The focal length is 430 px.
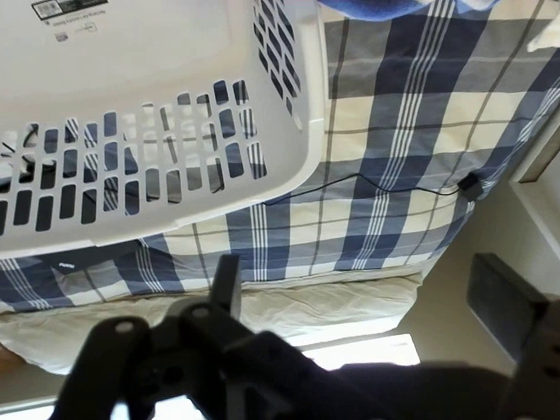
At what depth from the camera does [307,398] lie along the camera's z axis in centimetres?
7.7

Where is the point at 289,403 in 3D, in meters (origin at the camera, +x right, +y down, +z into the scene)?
(0.002, 0.036, 0.078)

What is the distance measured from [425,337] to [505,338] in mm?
1984

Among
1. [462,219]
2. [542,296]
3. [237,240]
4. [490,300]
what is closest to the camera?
[542,296]

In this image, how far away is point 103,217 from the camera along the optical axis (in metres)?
0.659

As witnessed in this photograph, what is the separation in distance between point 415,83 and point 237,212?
0.497 m

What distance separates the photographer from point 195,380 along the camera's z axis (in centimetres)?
11.6

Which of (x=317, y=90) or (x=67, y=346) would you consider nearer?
(x=317, y=90)

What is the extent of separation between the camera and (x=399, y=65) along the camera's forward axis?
0.787 meters

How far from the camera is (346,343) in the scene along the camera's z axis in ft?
6.398

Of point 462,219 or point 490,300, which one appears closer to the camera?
point 490,300

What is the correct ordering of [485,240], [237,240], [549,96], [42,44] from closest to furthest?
[42,44] < [549,96] < [237,240] < [485,240]

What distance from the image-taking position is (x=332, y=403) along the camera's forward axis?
7.4 centimetres

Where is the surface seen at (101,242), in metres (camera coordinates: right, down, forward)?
(-0.269, 0.050, 0.644)

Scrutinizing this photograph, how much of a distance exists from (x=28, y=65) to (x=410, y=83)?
2.173 ft

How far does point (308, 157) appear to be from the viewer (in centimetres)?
57.4

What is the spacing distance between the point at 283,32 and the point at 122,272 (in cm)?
90.7

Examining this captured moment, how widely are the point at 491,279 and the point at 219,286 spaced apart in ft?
0.299

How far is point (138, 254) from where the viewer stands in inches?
45.04

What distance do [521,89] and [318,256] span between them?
68.7 centimetres

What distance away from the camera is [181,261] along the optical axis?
1187 millimetres

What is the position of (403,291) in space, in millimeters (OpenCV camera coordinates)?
(447, 296, 1555)

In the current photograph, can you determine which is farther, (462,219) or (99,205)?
(462,219)
